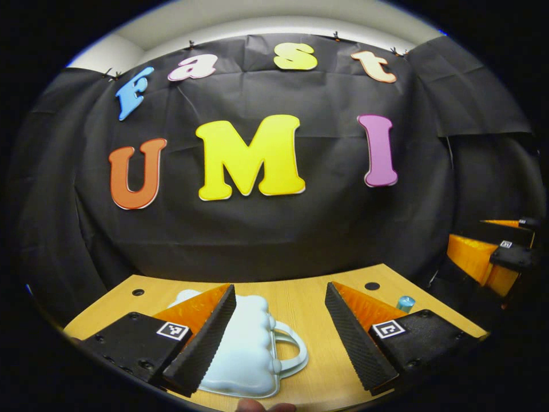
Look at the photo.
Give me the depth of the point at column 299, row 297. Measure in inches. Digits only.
19.9
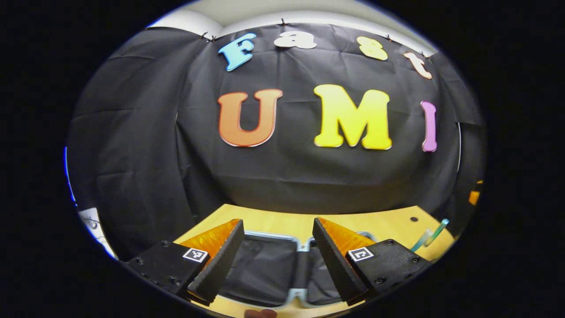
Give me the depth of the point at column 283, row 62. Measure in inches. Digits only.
19.7
